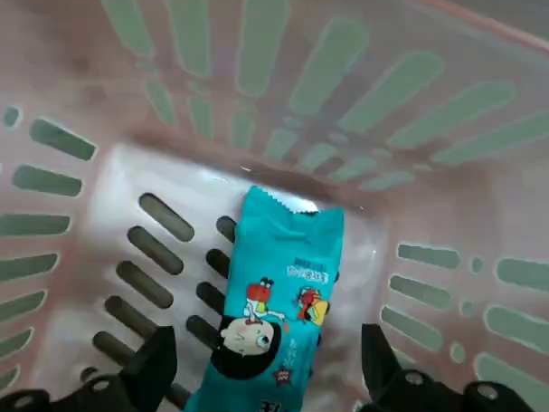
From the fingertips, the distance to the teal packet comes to 12 millimeters.
